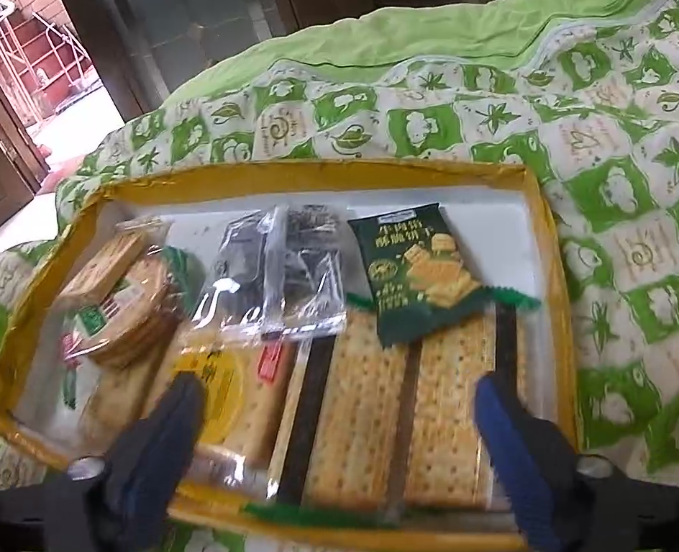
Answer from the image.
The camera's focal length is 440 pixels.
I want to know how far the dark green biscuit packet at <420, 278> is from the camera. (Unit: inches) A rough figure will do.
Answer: 8 inches
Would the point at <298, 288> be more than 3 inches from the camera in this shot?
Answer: Yes
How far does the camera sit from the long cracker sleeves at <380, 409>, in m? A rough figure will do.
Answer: 0.17 metres
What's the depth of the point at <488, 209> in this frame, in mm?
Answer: 238 millimetres
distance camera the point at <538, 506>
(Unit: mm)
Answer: 68 millimetres
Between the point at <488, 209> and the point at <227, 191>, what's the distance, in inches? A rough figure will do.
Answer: 6 inches
